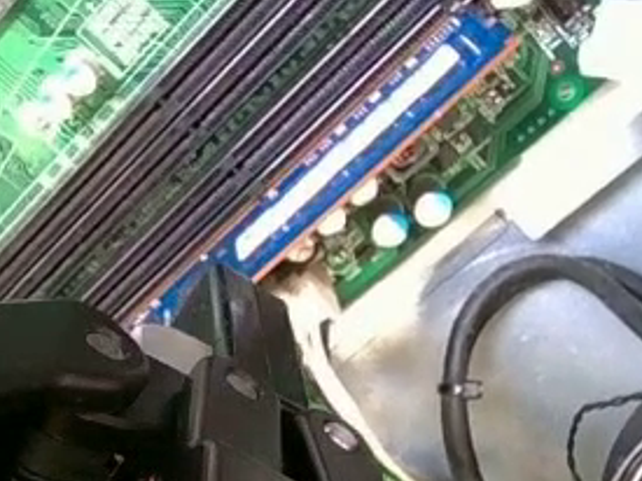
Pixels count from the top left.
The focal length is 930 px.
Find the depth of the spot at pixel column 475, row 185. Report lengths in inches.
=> It's 8.2 inches away.
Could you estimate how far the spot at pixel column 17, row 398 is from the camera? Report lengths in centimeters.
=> Its depth is about 9.4 centimeters.
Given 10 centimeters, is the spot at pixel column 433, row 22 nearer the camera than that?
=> no
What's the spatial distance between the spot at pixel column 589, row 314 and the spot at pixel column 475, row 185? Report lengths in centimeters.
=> They're about 5.6 centimeters apart.
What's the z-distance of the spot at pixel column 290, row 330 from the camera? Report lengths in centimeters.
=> It's 13.8 centimeters away.
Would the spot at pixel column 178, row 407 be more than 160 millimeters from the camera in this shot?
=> no
